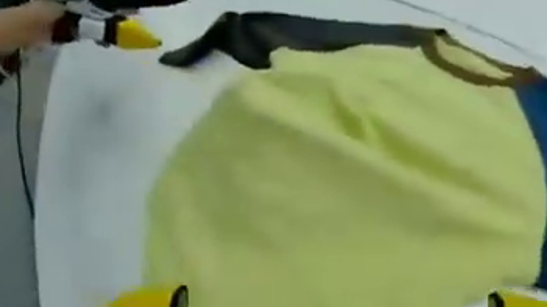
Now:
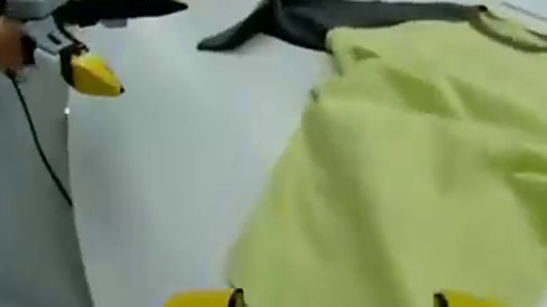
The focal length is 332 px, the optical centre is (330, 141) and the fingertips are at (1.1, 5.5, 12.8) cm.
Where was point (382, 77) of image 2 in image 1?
[314, 107]
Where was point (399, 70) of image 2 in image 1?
[332, 101]
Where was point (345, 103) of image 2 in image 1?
[273, 133]
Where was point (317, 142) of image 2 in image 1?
[238, 173]
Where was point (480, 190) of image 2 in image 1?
[394, 244]
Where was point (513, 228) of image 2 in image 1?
[419, 290]
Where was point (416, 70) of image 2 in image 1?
[350, 102]
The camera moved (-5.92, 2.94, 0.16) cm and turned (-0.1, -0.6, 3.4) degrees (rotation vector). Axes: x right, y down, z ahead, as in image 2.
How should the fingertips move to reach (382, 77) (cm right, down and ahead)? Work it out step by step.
Same point in image 1: (314, 107)
Lens distortion: small
With the camera's turn undone = (314, 107) rotated by (0.1, 0.6, -3.4) degrees = (315, 107)
Disparity in x = 315 - 382 = -67 px
Pixels from centre = 315 - 330 = -15 px
Depth = (focal length * move right - pixels from centre * move ahead) / disparity = (332 * (-5.92) - (-15) * 0.16) / (-67) = (-1965.44 - (-2.4)) / (-67) = -1963.04 / (-67) = 29.3 cm
Right of the camera ≈ 4.7 cm
Down from the camera ≈ -5.8 cm
Offset = (right, down, depth) - fingertips = (4.7, -5.8, 29.3) - (1.1, 5.5, 12.8) = (3.6, -11.3, 16.5) cm
Is that point where the fingertips would close? no
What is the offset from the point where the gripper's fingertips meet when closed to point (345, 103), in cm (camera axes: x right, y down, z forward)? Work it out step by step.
Same point in image 1: (273, 133)
Lens distortion: small
With the camera's turn undone = (273, 133) rotated by (0.1, 0.6, -3.4) degrees = (276, 136)
Disparity in x = 276 - 345 = -69 px
Pixels from centre = 276 - 330 = -54 px
Depth = (focal length * move right - pixels from centre * move ahead) / disparity = (332 * (-5.92) - (-54) * 0.16) / (-69) = (-1965.44 - (-8.64)) / (-69) = -1956.8 / (-69) = 28.4 cm
Right of the camera = (x - centre x) * depth / focal length = (345 - 330) * 28.4 / 332 = 1.3 cm
Down from the camera = (y - centre y) * depth / focal length = (103 - 141) * 28.4 / 332 = -3.3 cm
Offset = (right, down, depth) - fingertips = (1.3, -3.3, 28.4) - (1.1, 5.5, 12.8) = (0.2, -8.8, 15.6) cm
Is that point where the fingertips would close? no
